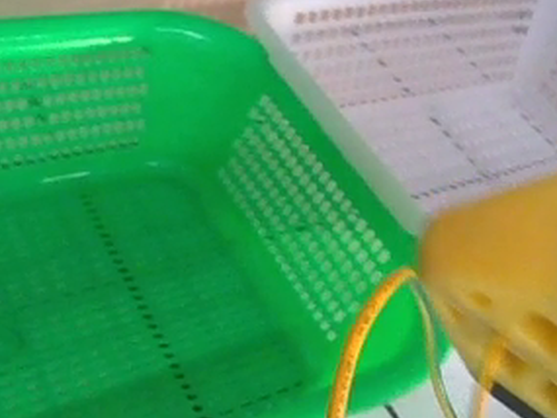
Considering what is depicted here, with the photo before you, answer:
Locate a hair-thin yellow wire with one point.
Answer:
[348,362]

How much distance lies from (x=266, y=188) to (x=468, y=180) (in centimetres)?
19.1

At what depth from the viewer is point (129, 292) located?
426 mm

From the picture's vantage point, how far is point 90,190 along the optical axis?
0.468 meters

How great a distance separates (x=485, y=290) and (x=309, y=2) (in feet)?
1.280

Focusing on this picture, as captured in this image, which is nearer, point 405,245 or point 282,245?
point 405,245

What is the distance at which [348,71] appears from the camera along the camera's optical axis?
563 mm

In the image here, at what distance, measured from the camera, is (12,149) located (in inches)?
17.45

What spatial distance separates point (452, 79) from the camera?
0.638 metres

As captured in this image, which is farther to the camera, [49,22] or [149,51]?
[149,51]

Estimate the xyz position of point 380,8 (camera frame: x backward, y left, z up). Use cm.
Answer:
(-54.4, -7.2, 14.1)

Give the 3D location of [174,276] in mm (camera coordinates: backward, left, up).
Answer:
(-442, 58, -38)

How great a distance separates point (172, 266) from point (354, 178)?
121 millimetres

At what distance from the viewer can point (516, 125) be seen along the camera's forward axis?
0.646 metres

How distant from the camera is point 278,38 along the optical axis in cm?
45.6

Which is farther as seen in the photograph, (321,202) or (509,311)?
(321,202)

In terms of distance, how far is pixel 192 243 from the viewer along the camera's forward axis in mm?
463

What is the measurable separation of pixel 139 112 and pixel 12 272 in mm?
124
